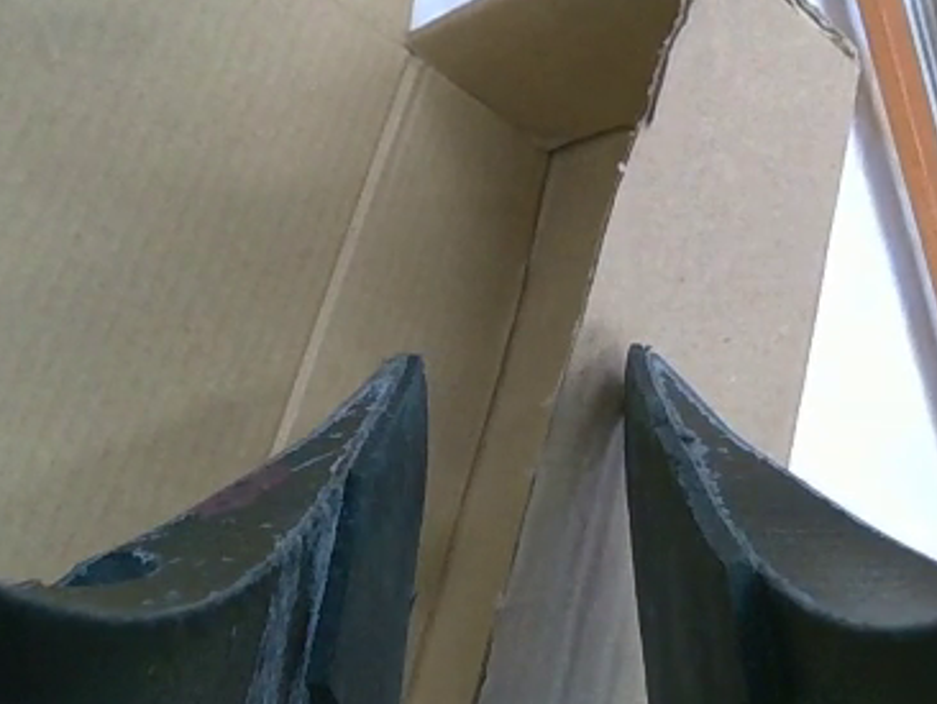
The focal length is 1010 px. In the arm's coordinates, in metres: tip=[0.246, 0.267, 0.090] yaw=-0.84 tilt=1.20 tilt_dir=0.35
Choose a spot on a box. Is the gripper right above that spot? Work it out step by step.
Box: at (106, 167)
Where the gripper would land: (527, 377)
Gap right in the image: about -0.035 m
Gap up in the image: about 0.038 m
Image right, in the arm's axes = (cos(yaw), sin(yaw)) = (cos(-0.84), sin(-0.84)) = (0.667, -0.745)
Image up, in the arm's axes = (-sin(yaw), cos(yaw)) = (0.745, 0.667)
Move = gap right * image right + gap up * image up = -0.035 * (0.667, -0.745) + 0.038 * (0.745, 0.667) = (0.005, 0.051) m
New position = tip + move = (0.246, 0.267) + (0.005, 0.051) = (0.251, 0.318) m
Distance to move = sqrt(0.005^2 + 0.051^2) = 0.051 m
Lined up (within 0.02 m)? 0.051 >= 0.02, so no
